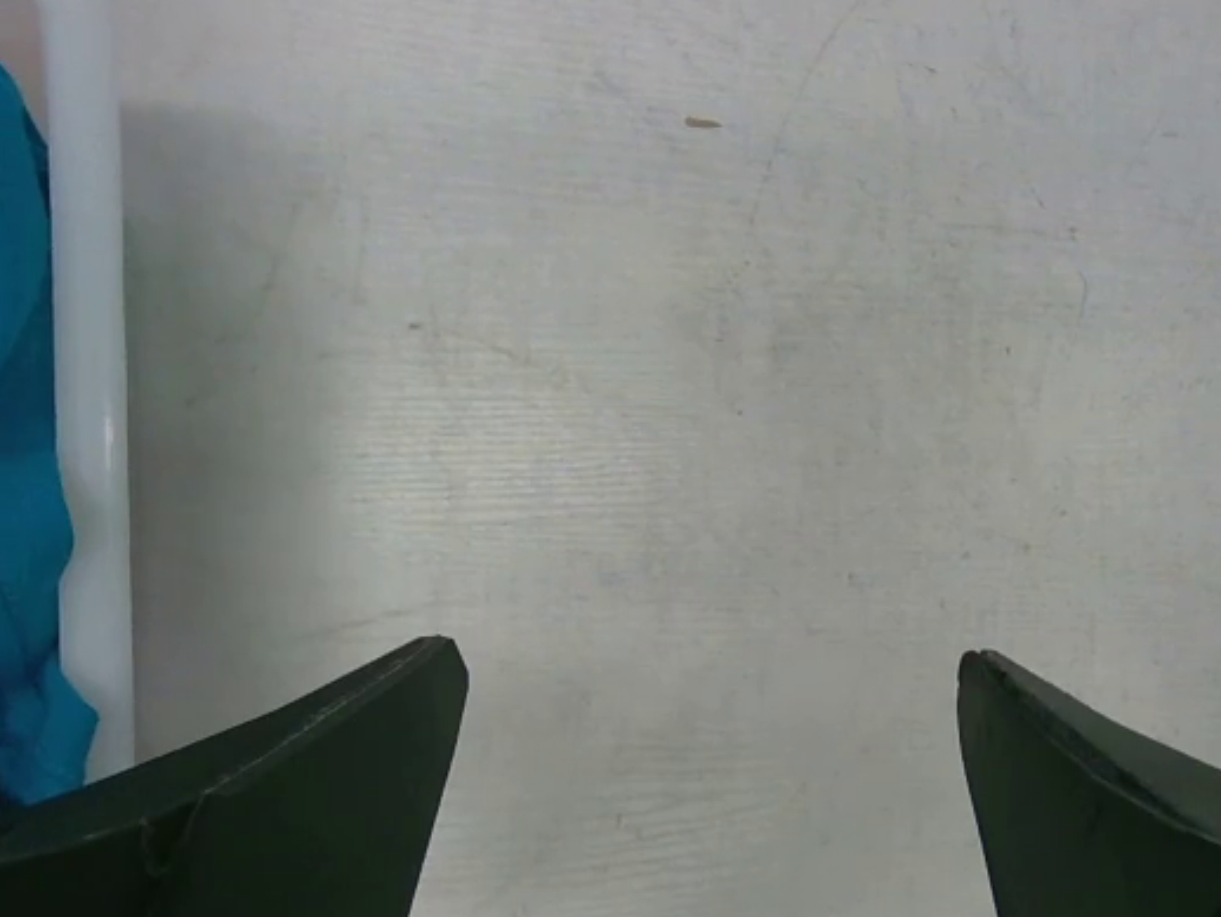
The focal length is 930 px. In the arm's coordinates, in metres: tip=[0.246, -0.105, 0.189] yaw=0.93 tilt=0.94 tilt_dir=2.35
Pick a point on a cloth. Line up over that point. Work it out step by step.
Cloth: at (43, 722)
Going straight down, the gripper lands at: (627, 631)
Error right in the image ~ -0.127 m
Error up in the image ~ -0.015 m
Image right, in the arm's axes = (cos(yaw), sin(yaw)) = (cos(0.93), sin(0.93)) = (0.598, 0.802)
Image up, in the arm's axes = (-sin(yaw), cos(yaw)) = (-0.802, 0.598)
Move = error right * image right + error up * image up = -0.127 * (0.598, 0.802) + (-0.015) * (-0.802, 0.598) = (-0.064, -0.111) m
Target = tip + move = (0.246, -0.105) + (-0.064, -0.111) = (0.182, -0.216) m
Length of the move = sqrt((-0.064)**2 + (-0.111)**2) = 0.128 m
Lined up to begin with (within 0.02 m)? 0.128 >= 0.02, so no
